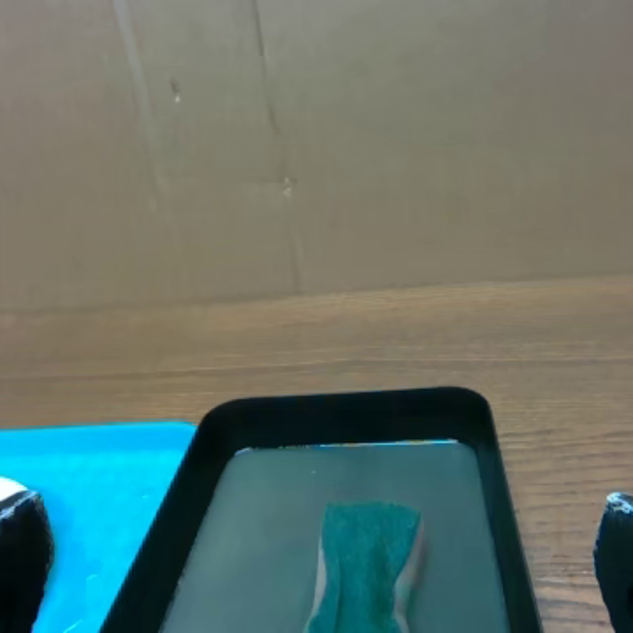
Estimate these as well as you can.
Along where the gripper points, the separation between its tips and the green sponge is 14.7 cm.
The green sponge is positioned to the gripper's right.
